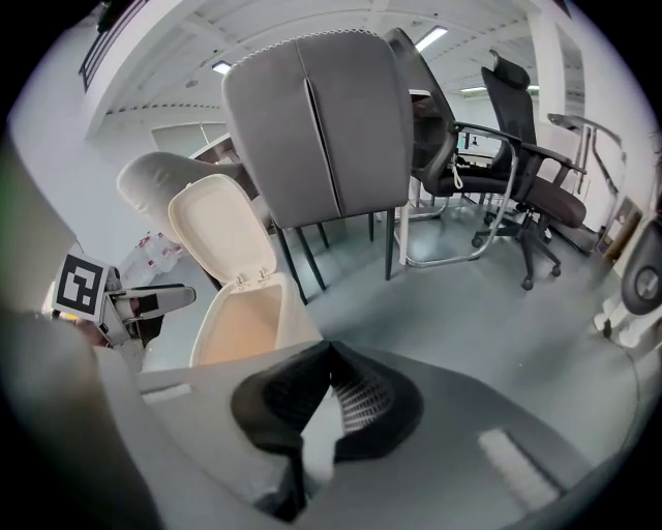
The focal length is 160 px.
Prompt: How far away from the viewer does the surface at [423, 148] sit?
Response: 532 mm

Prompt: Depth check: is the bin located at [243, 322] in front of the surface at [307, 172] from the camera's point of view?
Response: Nope

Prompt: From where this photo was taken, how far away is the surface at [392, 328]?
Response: 574 mm

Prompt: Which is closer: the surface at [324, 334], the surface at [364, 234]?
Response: The surface at [324, 334]

